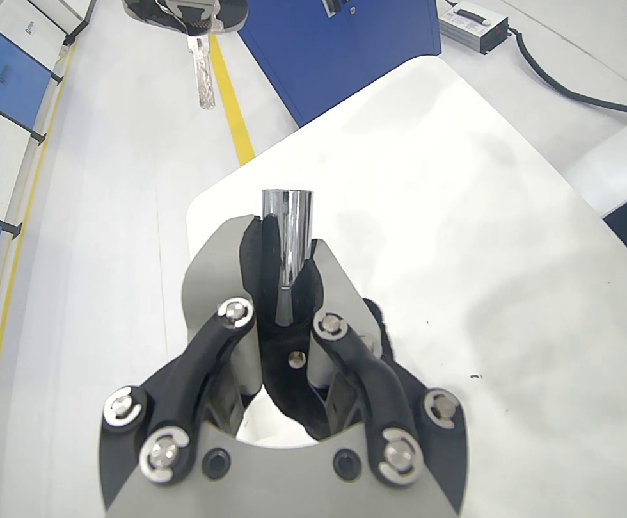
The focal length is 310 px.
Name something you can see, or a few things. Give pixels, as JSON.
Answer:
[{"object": "key", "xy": [202, 73]}]

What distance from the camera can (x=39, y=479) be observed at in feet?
4.703

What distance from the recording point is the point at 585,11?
108.6 centimetres

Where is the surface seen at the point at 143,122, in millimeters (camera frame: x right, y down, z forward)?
(-1307, -1052, 2191)

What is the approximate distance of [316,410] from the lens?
0.109m

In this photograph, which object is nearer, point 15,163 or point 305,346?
point 305,346

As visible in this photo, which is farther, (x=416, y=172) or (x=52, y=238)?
(x=52, y=238)

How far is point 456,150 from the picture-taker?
468 millimetres

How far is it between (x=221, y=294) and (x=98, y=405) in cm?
184.2

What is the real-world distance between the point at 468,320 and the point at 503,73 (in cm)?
119.7

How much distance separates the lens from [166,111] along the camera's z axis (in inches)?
82.61

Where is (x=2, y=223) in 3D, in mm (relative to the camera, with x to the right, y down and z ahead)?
(-2849, -322, 2435)

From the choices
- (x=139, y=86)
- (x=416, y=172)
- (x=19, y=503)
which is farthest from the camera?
(x=139, y=86)

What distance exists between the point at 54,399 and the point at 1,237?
1903 mm

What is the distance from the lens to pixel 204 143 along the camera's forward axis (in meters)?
1.761

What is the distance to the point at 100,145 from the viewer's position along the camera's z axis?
2.409 metres

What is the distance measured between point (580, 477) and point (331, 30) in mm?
1189

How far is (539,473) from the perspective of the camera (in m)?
0.312
